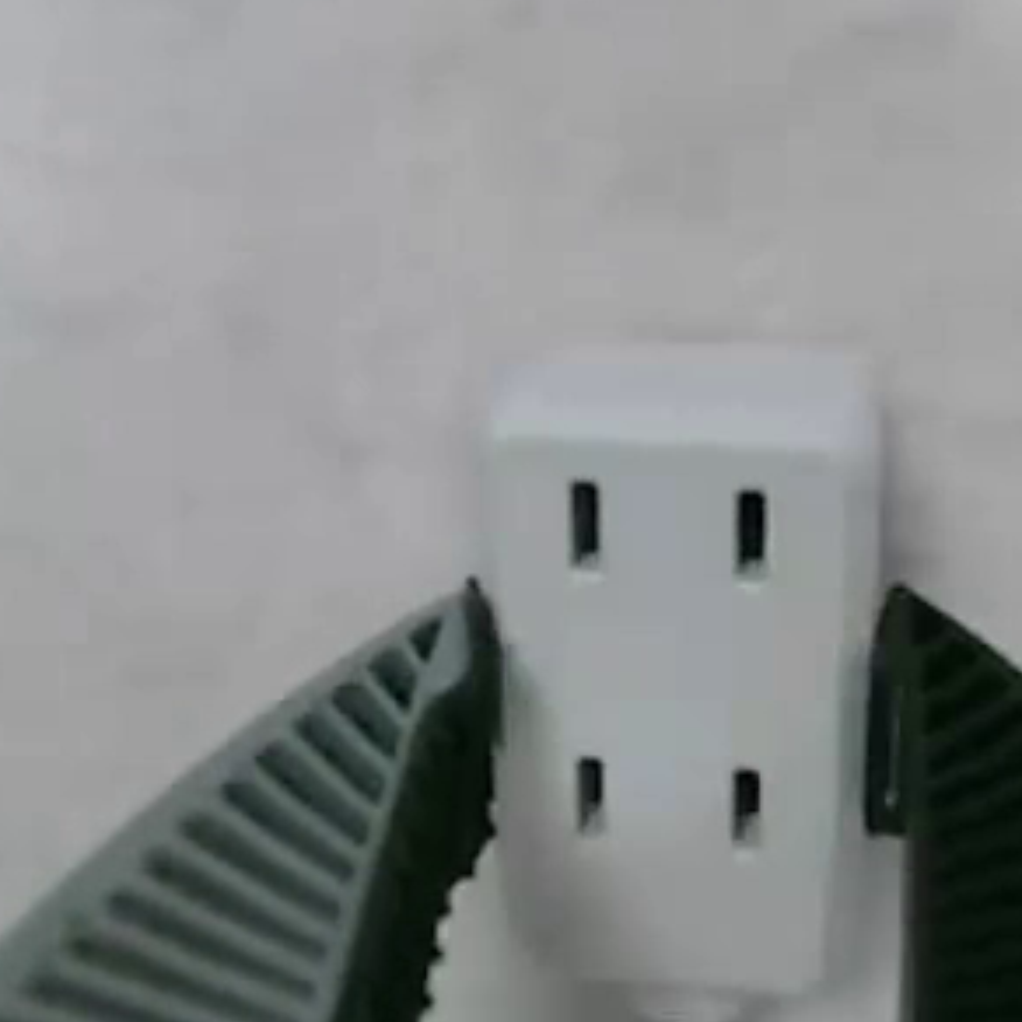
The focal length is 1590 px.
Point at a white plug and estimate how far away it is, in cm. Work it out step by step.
Pixel: (684, 554)
Endpoints: (509, 687), (866, 687)
Span in the image = 866 - 509 = 357 px
True span ≈ 2.8 cm
Distance = focal length × true span / span in the image = 1590 × 2.8 / 357 = 12.5 cm
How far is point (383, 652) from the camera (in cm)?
11.7
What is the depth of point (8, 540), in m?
0.140
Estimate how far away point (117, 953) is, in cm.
9.2
